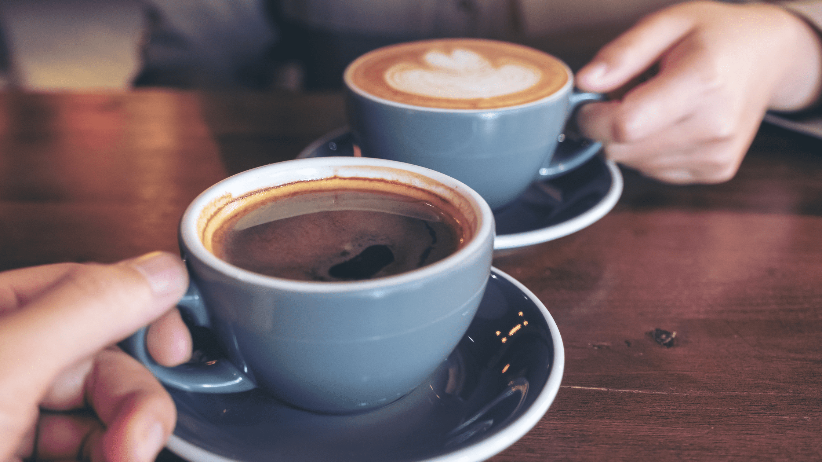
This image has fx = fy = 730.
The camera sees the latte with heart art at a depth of 13.9 inches.
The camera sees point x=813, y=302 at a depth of 11.1 inches.
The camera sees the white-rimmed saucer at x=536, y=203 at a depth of 13.9 inches.
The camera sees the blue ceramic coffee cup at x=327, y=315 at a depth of 7.6 inches.
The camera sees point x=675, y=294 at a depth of 11.2 inches.
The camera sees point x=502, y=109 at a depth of 12.0 inches.
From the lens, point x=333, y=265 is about 8.6 inches away.
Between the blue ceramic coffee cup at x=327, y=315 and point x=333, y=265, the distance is 1.0 inches.
